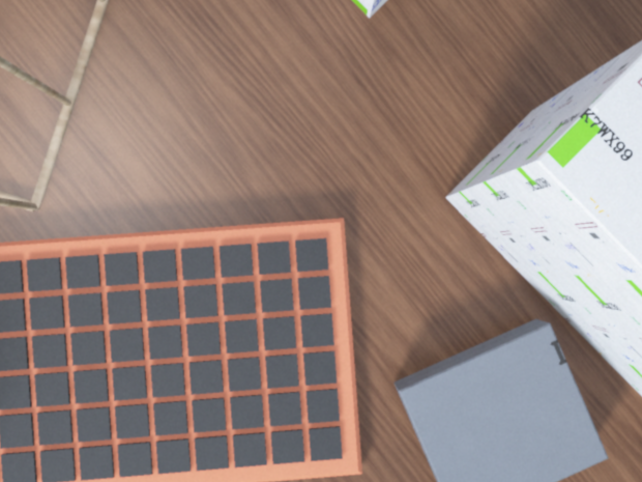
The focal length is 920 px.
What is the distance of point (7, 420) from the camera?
462 mm

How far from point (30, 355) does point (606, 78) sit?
307 mm

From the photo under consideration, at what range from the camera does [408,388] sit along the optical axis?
0.451 m

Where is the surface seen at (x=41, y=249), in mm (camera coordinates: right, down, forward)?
(-139, 4, 466)

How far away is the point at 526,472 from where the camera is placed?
45.1cm

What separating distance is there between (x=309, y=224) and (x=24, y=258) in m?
0.143

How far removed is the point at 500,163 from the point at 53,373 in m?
0.243

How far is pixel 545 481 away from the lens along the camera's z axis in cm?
45.1

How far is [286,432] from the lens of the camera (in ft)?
1.520

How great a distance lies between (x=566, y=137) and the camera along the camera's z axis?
0.935 feet

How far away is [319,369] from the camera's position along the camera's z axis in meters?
0.464

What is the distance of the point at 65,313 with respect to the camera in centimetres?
46.6

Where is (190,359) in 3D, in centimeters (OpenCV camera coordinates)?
(-6.6, 5.9, 46.6)

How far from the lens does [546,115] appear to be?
388 millimetres

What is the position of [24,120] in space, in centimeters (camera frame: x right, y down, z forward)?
(-15.2, -6.2, 48.1)

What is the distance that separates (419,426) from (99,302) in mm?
170
